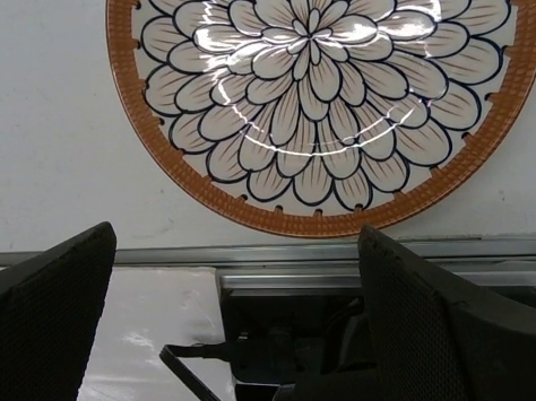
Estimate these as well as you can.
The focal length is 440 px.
Operator: How far past the fingertips, in the pointing direction, is the metal rail at [231, 254]? (in centimeters) Roughly is fine.
Robot: approx. 7 centimetres
Operator: How far left or right should I steer the arm to line up with the metal rail at [231, 254]? (in centimeters) Roughly is fine.
Robot: 1 centimetre to the left
